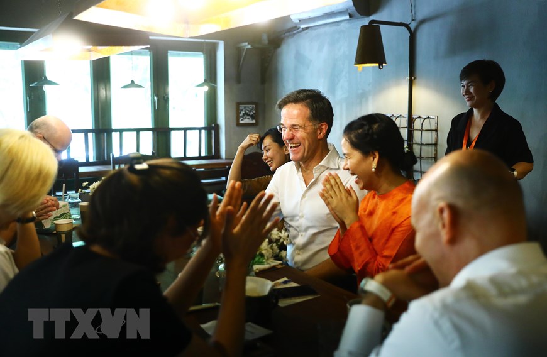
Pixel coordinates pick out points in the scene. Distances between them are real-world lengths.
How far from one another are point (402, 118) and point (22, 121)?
4701mm

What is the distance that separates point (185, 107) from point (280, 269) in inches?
218

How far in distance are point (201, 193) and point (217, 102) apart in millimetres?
6353

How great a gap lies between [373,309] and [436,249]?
7.4 inches

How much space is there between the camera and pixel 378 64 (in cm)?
463

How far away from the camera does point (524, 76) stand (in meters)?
3.72

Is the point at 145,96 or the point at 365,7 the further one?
the point at 145,96

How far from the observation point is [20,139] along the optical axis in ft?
5.06

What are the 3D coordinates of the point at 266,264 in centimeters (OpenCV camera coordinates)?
(-3, 36, 207)

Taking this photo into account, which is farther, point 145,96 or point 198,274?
point 145,96

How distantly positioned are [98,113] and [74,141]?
49cm

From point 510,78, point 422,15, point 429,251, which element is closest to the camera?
point 429,251

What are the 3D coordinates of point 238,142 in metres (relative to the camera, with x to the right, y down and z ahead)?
(-0.52, -0.54, 7.45)

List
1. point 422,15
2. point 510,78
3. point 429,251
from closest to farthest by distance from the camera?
point 429,251 < point 510,78 < point 422,15

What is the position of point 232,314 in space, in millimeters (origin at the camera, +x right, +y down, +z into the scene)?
(-105, 347, 1269)

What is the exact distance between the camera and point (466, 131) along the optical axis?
3.52m

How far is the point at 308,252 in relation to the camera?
2.50 metres

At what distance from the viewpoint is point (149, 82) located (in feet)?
22.8

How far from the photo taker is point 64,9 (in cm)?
618

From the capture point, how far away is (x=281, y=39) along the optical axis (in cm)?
703

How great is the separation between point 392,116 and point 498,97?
1.29 meters

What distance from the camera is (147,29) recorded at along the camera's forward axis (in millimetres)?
2322

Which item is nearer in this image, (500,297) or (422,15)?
(500,297)
